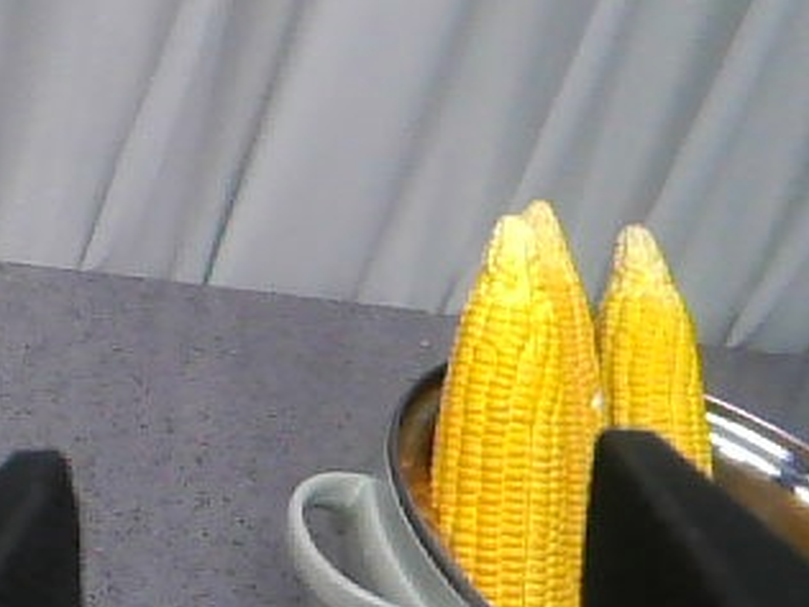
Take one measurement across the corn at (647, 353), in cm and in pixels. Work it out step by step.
Physical size ~ 3.7 cm
Opposite edges: (602, 359), (694, 347)
Size in the image = sqrt((694 - 602)**2 + (359 - 347)**2) = 93 px
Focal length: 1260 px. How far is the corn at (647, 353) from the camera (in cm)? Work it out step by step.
Depth = focal length * physical size / size in the image = 1260 * 3.7 / 93 = 50.1 cm
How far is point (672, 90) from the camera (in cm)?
88.4
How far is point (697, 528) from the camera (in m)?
0.097
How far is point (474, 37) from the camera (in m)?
0.817
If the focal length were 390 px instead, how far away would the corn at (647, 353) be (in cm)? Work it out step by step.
Depth = focal length * physical size / size in the image = 390 * 3.7 / 93 = 15.5 cm
